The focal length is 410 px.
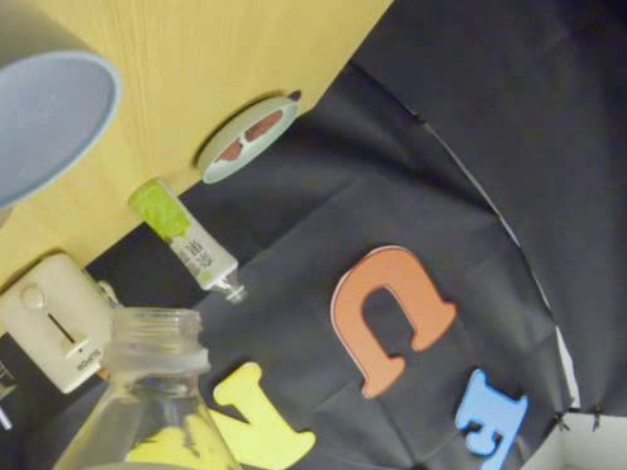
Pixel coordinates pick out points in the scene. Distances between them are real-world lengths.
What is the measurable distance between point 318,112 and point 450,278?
0.527 m

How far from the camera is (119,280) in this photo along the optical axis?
0.683m

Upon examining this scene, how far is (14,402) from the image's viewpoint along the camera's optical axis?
55.7 cm

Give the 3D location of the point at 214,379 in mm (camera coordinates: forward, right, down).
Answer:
(726, -183, 319)

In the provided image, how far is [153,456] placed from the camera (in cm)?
8.0

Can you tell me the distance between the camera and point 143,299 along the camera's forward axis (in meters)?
0.695

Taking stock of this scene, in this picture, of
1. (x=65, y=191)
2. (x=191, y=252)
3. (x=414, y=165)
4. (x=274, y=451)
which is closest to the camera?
(x=65, y=191)

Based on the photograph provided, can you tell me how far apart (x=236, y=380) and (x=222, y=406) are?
0.066m

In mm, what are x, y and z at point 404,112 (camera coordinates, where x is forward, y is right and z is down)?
(981, 259, -361)

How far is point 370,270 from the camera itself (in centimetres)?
88.7

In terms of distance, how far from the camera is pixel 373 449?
863mm

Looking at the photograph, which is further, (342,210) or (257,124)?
(342,210)

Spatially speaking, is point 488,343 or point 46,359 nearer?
point 46,359

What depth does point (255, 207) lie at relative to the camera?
2.638 feet

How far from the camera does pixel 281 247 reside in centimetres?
81.4

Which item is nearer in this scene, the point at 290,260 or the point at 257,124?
the point at 257,124

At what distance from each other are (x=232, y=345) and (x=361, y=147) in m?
0.571

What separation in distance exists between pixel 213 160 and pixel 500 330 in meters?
0.927

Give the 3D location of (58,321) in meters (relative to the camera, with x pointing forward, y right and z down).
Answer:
(0.388, -0.287, 0.106)

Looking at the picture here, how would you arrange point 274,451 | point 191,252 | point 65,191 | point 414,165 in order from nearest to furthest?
1. point 65,191
2. point 191,252
3. point 274,451
4. point 414,165

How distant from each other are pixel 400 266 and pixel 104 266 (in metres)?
0.631

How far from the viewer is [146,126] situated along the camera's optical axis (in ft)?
1.319

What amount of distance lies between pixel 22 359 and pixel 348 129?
0.889 meters
